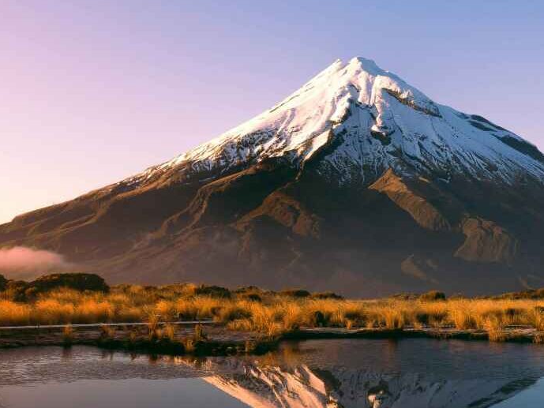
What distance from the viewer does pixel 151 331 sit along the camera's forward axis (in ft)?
67.3

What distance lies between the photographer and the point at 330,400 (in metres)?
12.3

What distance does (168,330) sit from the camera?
20.3 m

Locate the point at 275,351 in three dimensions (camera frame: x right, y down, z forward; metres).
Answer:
(0.11, 3.61, 18.77)

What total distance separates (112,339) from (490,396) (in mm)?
10998

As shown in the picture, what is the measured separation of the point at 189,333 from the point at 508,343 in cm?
867

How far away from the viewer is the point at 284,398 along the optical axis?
12.4m

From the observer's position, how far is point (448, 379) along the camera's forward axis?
549 inches

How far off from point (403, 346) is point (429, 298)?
23185 mm

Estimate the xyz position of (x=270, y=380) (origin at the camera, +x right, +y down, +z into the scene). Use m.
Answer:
(-0.01, 3.25, 14.12)

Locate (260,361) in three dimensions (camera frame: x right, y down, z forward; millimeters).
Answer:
(-230, 3447, 16800)

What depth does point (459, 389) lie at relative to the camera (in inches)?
508

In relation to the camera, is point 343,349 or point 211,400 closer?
point 211,400

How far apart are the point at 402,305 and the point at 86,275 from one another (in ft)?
63.8

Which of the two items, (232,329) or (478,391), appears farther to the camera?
(232,329)

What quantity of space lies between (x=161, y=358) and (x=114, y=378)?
10.1 feet

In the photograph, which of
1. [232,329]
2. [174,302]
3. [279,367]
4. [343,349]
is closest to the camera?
[279,367]

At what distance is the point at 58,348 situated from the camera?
19.5 metres

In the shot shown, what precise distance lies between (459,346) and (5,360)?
35.1ft

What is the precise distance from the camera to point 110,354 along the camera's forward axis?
18251 mm

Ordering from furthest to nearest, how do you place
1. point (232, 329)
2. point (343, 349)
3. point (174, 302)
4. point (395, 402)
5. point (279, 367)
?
point (174, 302) → point (232, 329) → point (343, 349) → point (279, 367) → point (395, 402)

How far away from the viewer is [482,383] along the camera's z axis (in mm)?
13434

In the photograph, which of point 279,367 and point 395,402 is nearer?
point 395,402
